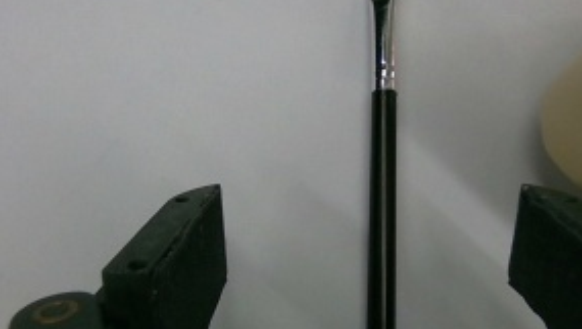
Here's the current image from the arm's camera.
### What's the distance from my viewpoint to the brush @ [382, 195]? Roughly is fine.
approx. 12 centimeters

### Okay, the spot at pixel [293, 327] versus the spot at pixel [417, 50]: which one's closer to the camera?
the spot at pixel [293, 327]

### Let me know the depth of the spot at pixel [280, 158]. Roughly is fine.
approx. 13 centimeters

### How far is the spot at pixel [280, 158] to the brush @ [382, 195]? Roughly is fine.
approx. 3 centimeters

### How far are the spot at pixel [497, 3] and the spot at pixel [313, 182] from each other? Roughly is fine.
approx. 9 centimeters

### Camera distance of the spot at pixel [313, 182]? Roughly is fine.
approx. 13 centimeters

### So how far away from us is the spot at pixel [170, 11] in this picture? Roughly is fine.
approx. 15 centimeters

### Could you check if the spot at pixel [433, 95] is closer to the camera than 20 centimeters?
yes

